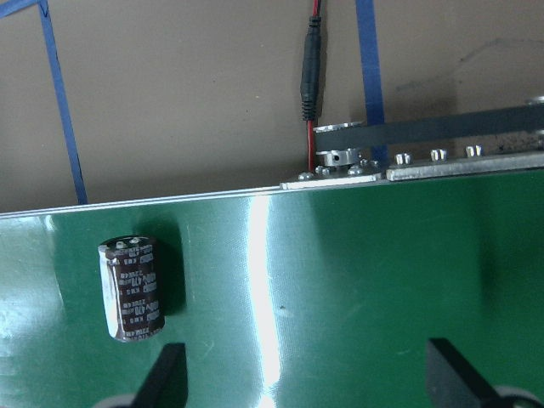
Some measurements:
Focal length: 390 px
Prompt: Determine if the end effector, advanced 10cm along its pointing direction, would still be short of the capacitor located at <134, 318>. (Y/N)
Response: N

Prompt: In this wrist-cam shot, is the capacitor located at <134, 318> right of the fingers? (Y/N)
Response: N

